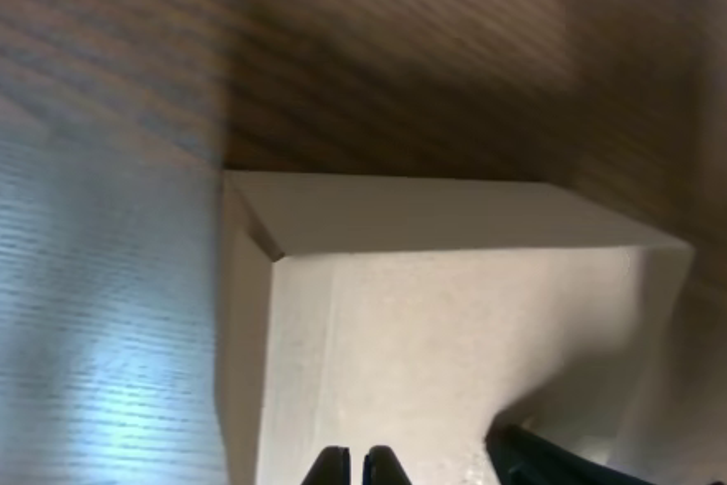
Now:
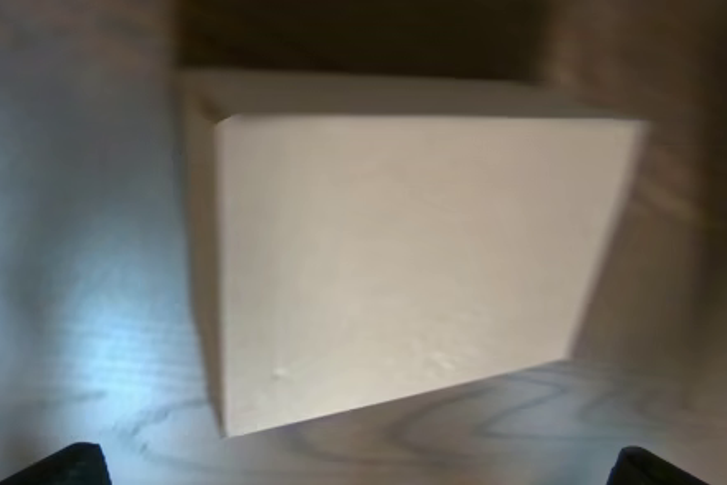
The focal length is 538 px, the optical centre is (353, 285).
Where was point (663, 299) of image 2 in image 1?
[689, 385]
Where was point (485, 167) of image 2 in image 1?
[538, 291]
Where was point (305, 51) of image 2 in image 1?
[348, 147]
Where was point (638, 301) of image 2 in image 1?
[665, 386]
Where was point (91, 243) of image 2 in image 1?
[113, 333]
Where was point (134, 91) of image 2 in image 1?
[171, 185]
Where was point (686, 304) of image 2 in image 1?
[712, 389]
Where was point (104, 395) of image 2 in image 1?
[114, 483]
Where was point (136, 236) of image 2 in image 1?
[160, 326]
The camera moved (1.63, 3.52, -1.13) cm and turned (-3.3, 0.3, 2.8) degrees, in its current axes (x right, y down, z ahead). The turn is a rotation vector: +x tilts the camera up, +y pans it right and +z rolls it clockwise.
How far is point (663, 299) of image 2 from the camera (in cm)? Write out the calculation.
Match in image 1: (689, 385)
Lens distortion: small
Without the rotation = (689, 385) rotated by (3.3, -0.3, -2.8) degrees = (686, 337)
Parallax in y = 337 − 299 = 38 px
Pixels from centre = 337 − 285 = 52 px
Depth = (focal length × move down − pixels from centre × move ahead) ÷ parallax = (538 × 3.52 − 52 × (-1.13)) ÷ 38 = (1893.76 − (-58.76)) ÷ 38 = 1952.52 ÷ 38 = 51.4 cm
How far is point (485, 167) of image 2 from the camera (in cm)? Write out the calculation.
Match in image 1: (538, 291)
Lens distortion: small
Without the rotation = (538, 291) rotated by (3.3, -0.3, -2.8) degrees = (534, 251)
Parallax in y = 251 − 167 = 84 px
Pixels from centre = 251 − 285 = -34 px
Depth = (focal length × move down − pixels from centre × move ahead) ÷ parallax = (538 × 3.52 − (-34) × (-1.13)) ÷ 84 = (1893.76 − 38.42) ÷ 84 = 1855.34 ÷ 84 = 22.1 cm
